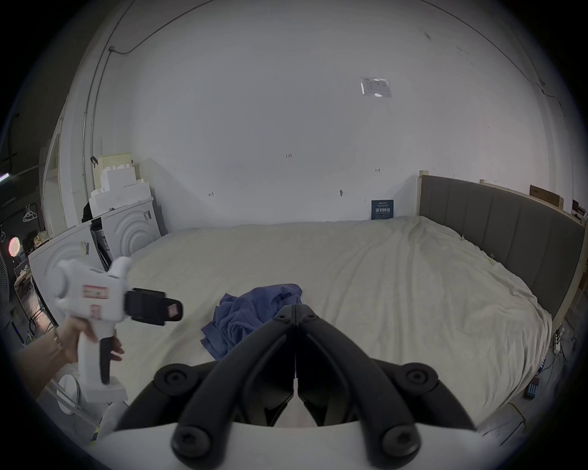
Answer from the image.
distance from camera to the point at (253, 353) (centimetres): 6.2
dist the point at (253, 353) to the point at (215, 293) (centimetres): 52.1
front-most of the point at (249, 164), the point at (215, 293): point at (215, 293)
distance camera to the point at (367, 231) (centimetres): 87.5
the point at (220, 110) camera distance (centimetres): 101.6
the point at (243, 210) camera depth (centimetres): 127.2
